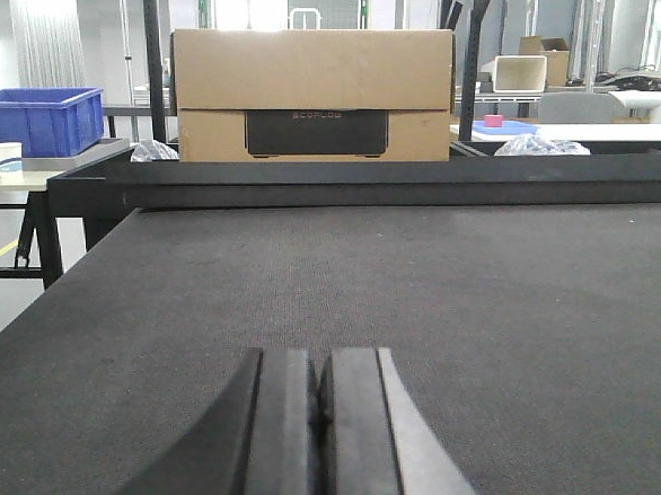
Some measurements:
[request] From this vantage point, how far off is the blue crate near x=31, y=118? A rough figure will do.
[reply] The range from the camera to the blue crate near x=31, y=118 is 117 cm.
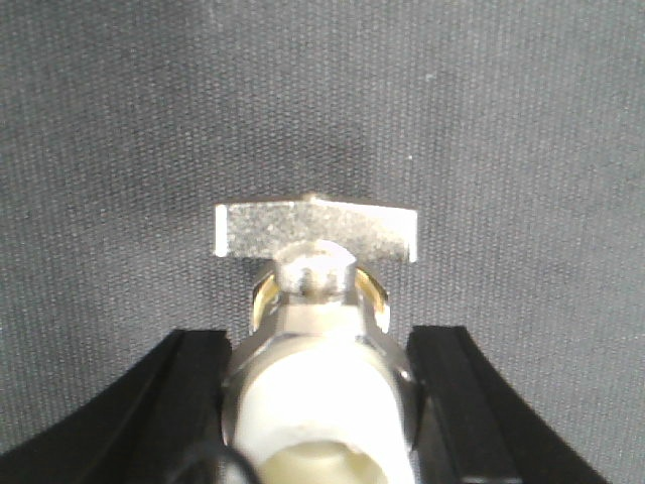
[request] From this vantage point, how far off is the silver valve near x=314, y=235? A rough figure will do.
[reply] The range from the camera to the silver valve near x=314, y=235 is 11 cm.
